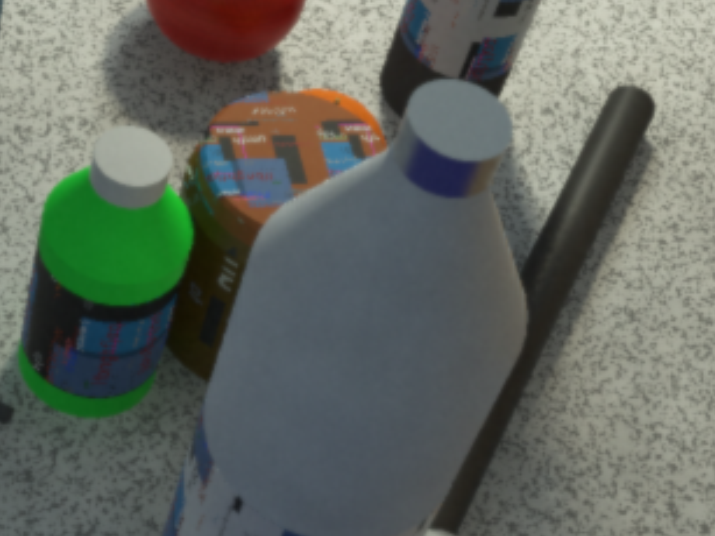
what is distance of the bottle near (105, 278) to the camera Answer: Around 0.756 m.
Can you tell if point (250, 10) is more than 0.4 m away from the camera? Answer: Yes.
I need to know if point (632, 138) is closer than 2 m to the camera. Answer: Yes.
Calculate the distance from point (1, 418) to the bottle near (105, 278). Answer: 0.095 m
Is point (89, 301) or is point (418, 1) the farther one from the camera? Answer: That would be point (418, 1).
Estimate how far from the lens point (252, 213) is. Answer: Around 0.775 m.
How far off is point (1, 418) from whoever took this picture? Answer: 0.811 m from the camera.
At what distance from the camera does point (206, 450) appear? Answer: Somewhere near 0.650 m.
